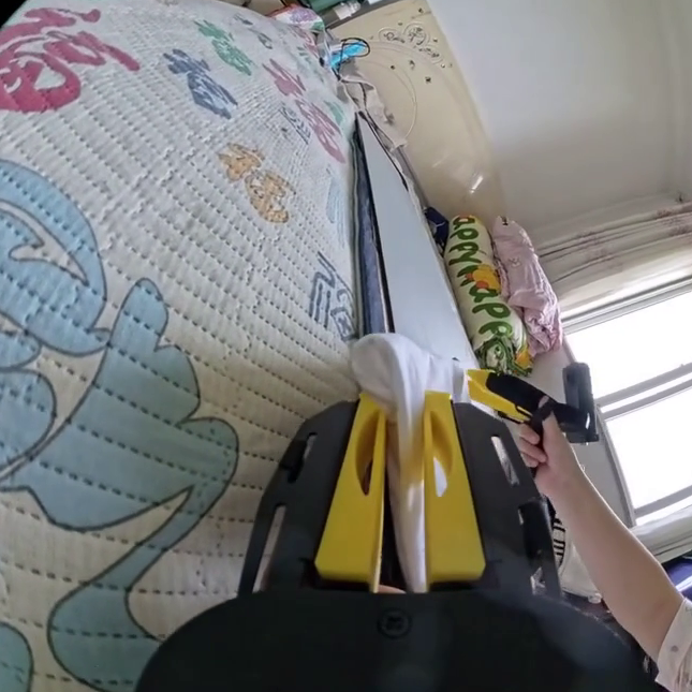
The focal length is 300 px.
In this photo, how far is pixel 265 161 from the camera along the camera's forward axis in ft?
0.744

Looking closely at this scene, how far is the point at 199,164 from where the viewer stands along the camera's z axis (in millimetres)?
158

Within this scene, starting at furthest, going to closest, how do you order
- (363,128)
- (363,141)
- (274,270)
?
1. (363,128)
2. (363,141)
3. (274,270)

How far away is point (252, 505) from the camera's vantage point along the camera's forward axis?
111 mm

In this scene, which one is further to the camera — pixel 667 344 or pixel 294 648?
pixel 667 344

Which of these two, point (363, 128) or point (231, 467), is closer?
point (231, 467)

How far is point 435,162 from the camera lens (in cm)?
187.3

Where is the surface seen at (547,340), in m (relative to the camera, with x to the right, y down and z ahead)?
(1.202, -0.064, 1.553)

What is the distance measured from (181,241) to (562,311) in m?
2.247

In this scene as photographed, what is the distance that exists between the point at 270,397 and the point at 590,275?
7.847 feet

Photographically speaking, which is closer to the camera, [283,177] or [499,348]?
[283,177]

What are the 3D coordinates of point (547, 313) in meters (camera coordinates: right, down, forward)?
(1.090, -0.209, 1.413)

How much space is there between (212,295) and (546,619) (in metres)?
0.167

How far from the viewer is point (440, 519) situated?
0.064 metres

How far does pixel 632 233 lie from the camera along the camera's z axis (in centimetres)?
157.9

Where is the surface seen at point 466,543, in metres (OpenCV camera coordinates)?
(0.027, 0.046, 0.056)

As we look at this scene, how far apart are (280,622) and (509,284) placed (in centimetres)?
176.4

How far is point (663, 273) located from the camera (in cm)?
139.2

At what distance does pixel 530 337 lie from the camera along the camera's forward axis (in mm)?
1580

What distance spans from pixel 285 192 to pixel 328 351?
0.139 m

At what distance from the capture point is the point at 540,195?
1.962 m

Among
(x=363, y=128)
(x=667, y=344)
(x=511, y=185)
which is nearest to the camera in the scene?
(x=363, y=128)

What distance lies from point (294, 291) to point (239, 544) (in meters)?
0.154
